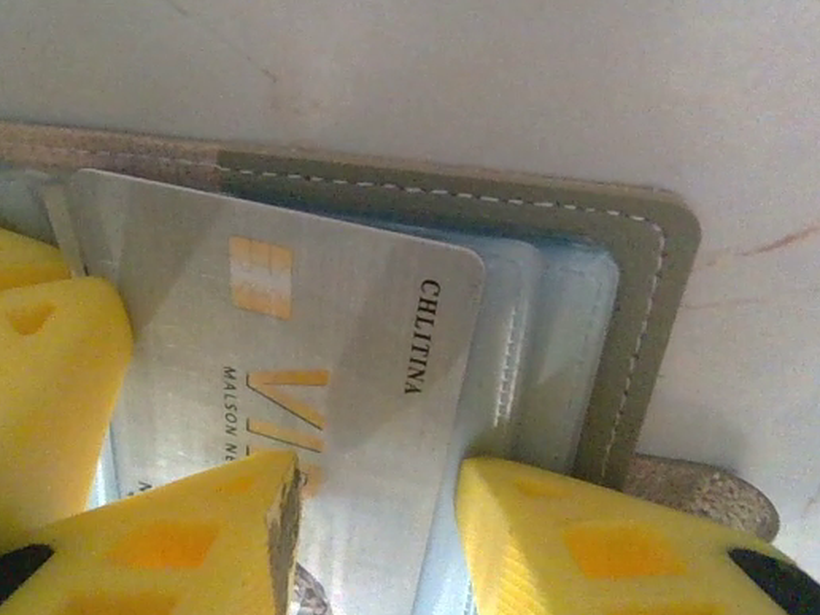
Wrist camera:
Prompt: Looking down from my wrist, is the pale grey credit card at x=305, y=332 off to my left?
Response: yes

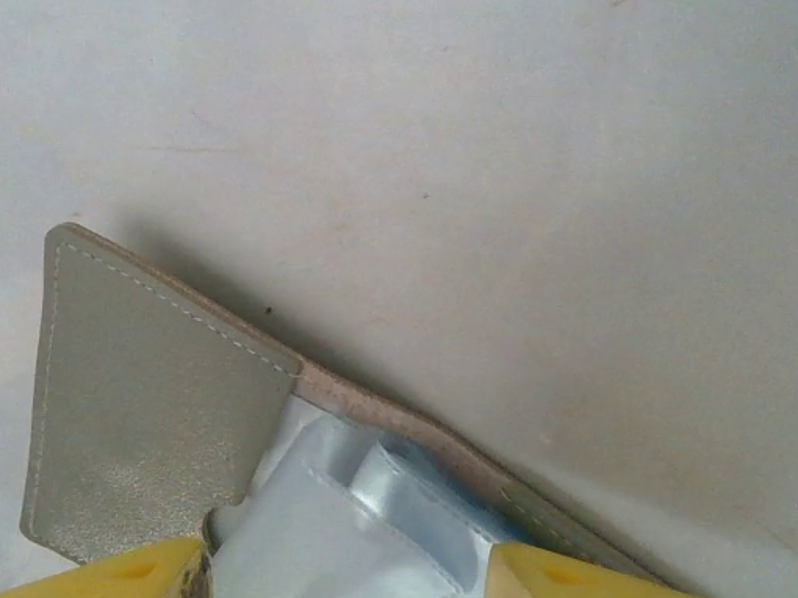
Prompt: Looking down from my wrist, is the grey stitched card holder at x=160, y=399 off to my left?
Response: yes

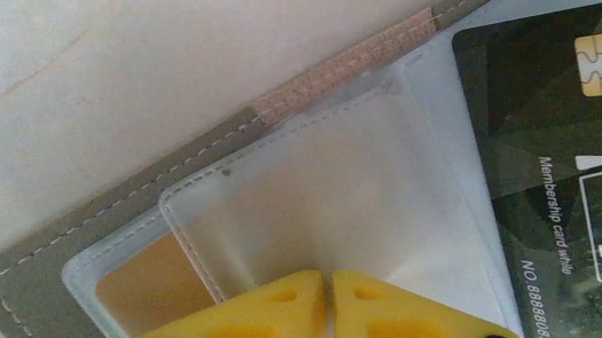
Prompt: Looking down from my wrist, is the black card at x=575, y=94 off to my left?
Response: no

